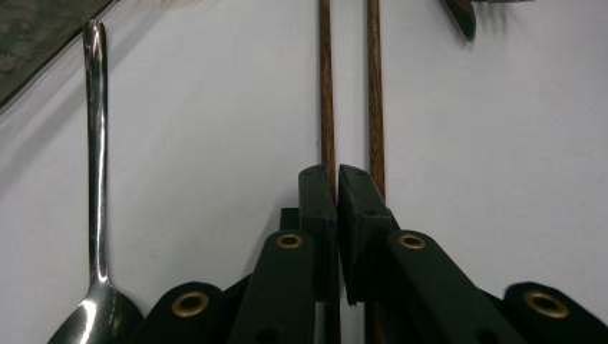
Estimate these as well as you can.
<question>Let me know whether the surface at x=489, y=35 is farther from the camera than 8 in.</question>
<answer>no</answer>
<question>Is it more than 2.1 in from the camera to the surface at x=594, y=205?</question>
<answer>yes</answer>
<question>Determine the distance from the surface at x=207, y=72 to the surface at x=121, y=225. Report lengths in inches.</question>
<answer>3.1 in</answer>
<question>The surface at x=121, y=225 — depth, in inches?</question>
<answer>4.4 in</answer>
